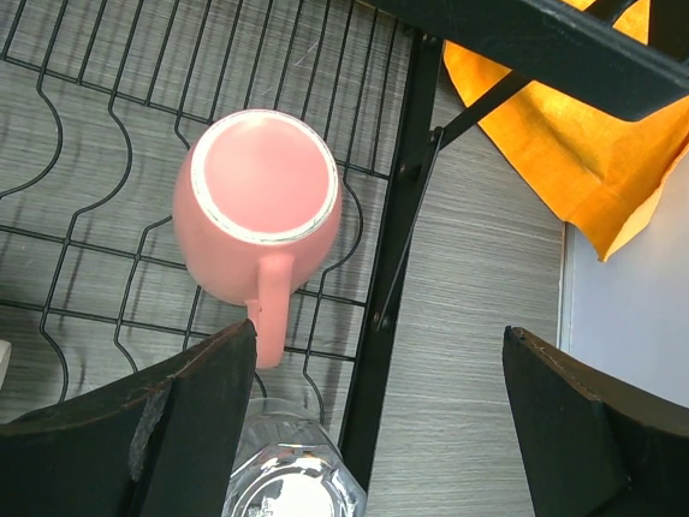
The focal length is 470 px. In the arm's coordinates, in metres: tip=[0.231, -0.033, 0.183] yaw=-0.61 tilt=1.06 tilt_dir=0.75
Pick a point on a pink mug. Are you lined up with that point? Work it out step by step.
Pink mug: pixel (257, 196)
Where the gripper would land, going straight down: (291, 343)
Gap right in the image ≈ -0.035 m
Gap up in the image ≈ 0.056 m
Image right, in the arm's axes = (cos(yaw), sin(yaw)) = (cos(-0.61), sin(-0.61)) = (0.820, -0.573)
Image up, in the arm's axes = (-sin(yaw), cos(yaw)) = (0.573, 0.820)
Move = gap right × image right + gap up × image up = -0.035 × (0.820, -0.573) + 0.056 × (0.573, 0.820) = (0.003, 0.066) m
New position = tip + move = (0.231, -0.033) + (0.003, 0.066) = (0.234, 0.033) m
Length of the move = √(0.003² + 0.066²) = 0.066 m
Lined up (within 0.02 m)? 0.066 ≥ 0.02, so no
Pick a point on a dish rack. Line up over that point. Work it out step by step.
Dish rack: pixel (116, 78)
Where the gripper would land, going straight down: (291, 343)
Gap right in the image ≈ -0.112 m
Gap up in the image ≈ 0.156 m
Image right, in the arm's axes = (cos(yaw), sin(yaw)) = (cos(-0.61), sin(-0.61)) = (0.820, -0.573)
Image up, in the arm's axes = (-sin(yaw), cos(yaw)) = (0.573, 0.820)
Move = gap right × image right + gap up × image up = -0.112 × (0.820, -0.573) + 0.156 × (0.573, 0.820) = (-0.002, 0.192) m
New position = tip + move = (0.231, -0.033) + (-0.002, 0.192) = (0.229, 0.159) m
Length of the move = √((-0.002)² + 0.192²) = 0.192 m
Lined up already (within 0.02 m)? 0.192 ≥ 0.02, so no
